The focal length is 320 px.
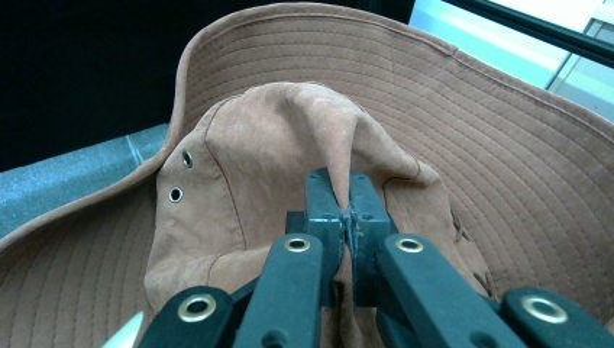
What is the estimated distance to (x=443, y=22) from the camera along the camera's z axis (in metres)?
1.307

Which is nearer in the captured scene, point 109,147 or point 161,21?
point 161,21

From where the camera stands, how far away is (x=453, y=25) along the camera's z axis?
1.294 meters

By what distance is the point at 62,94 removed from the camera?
1.094 m

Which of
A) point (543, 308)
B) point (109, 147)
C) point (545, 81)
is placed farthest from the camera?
point (109, 147)

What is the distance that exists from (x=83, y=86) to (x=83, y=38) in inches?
7.29

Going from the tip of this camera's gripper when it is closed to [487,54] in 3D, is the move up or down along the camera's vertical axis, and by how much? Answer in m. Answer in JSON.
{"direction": "up", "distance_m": 0.498}

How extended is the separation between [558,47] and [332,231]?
1393 millimetres

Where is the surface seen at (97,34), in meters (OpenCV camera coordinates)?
(-0.664, -0.444, 0.993)

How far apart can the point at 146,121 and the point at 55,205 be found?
0.499 metres

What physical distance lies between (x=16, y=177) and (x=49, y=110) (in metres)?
0.473

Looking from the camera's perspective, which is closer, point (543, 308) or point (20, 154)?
point (543, 308)

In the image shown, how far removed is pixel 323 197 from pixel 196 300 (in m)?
0.047

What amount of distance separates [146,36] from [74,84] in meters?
0.304

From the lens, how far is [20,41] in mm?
916

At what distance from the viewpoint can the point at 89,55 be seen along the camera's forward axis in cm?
103.0

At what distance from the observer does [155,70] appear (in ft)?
3.842

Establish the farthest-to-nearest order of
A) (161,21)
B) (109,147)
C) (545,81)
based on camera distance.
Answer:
(109,147)
(545,81)
(161,21)

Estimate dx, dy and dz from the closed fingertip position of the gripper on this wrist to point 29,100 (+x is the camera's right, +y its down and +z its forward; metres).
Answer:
(-0.942, -0.252, 0.942)

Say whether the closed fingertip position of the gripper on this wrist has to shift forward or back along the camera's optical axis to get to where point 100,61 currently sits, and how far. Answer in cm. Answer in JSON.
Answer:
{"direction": "forward", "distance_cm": 94.6}

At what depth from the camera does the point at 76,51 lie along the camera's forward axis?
3.290ft

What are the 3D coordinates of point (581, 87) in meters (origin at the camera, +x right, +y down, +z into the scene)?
(1.003, -0.313, 1.140)

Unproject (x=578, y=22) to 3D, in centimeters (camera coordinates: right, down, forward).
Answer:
(93.6, -52.0, 107.8)

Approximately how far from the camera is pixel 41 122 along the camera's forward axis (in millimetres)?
1140

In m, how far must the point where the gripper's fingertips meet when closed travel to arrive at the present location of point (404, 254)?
0.046

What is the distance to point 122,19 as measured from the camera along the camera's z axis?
3.268ft
